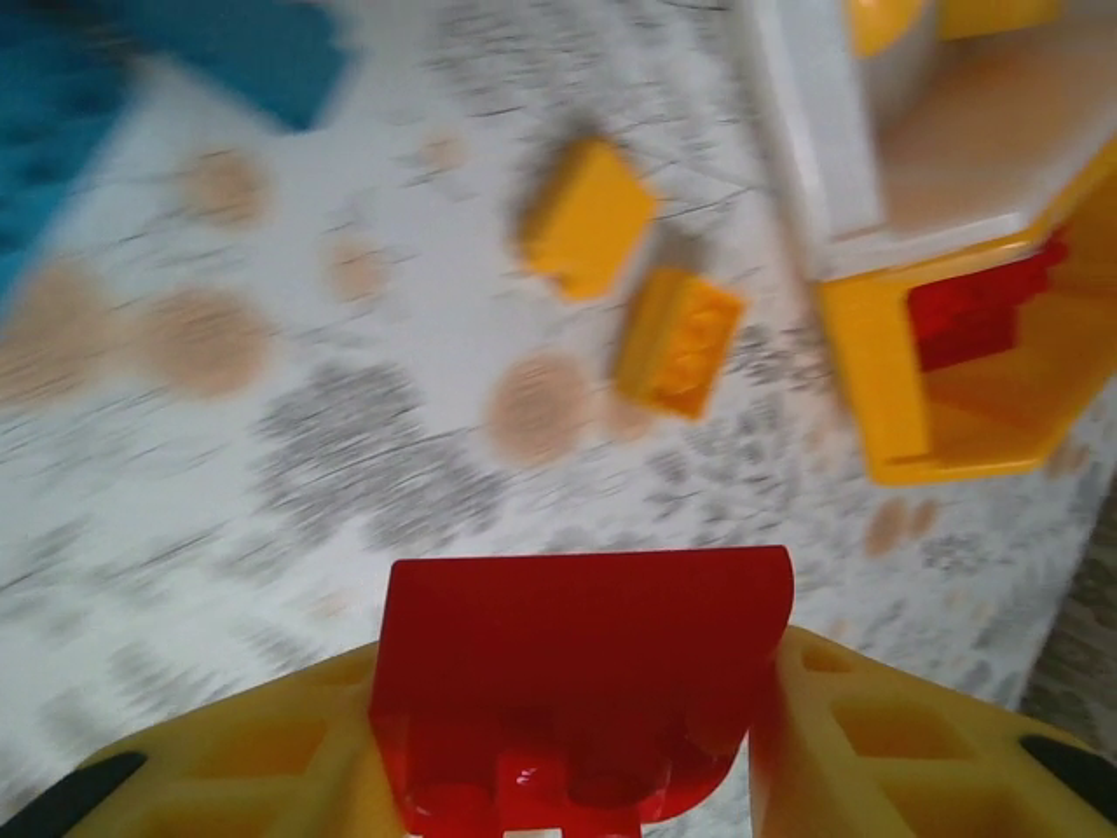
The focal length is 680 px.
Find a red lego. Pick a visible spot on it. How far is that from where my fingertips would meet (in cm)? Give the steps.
Where the fingertips would meet: pixel (577, 668), depth ≈ 9.4 cm
Red lego: pixel (571, 693), depth ≈ 7.3 cm
Forward = object depth - fingertip depth = 7.3 - 9.4 = -2.1 cm
Right of the fingertips ≈ -0.1 cm
Down from the fingertips ≈ -0.5 cm
Total distance = sqrt(forward^2 + right^2 + down^2) = sqrt((-2.1)^2 + (-0.1)^2 + (-0.5)^2) = 2.2 cm
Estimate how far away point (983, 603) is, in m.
0.513
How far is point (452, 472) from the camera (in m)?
0.225
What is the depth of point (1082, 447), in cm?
52.7
